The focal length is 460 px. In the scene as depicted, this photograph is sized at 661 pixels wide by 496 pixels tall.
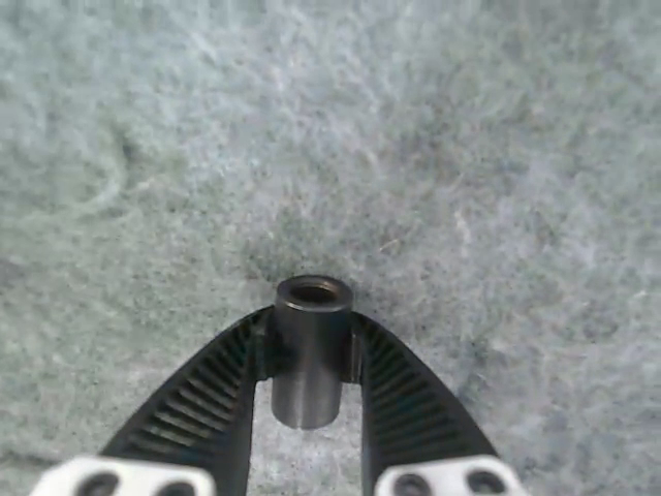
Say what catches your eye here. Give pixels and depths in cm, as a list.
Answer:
- dark sleeve [308, 362]: 10.8 cm

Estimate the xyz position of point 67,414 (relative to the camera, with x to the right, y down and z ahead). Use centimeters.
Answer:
(-7.7, 4.7, 13.2)

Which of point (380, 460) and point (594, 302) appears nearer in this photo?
point (380, 460)

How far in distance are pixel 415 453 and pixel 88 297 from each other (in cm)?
9.1

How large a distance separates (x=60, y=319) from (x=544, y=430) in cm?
13.4

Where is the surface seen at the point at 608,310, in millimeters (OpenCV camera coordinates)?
(68, 16, 118)

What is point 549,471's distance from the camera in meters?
0.132

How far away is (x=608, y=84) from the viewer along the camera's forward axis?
0.103 m

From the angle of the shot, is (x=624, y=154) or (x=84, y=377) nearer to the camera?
(x=624, y=154)

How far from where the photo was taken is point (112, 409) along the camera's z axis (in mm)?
131

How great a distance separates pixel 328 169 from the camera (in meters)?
0.111

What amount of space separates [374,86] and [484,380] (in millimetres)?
81

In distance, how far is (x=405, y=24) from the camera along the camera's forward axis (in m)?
0.101

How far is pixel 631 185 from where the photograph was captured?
0.357 feet

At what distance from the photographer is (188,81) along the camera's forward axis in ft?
0.345

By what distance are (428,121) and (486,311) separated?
0.165ft

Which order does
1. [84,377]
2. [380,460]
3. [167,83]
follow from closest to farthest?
[380,460] < [167,83] < [84,377]

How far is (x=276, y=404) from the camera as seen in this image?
4.57 inches
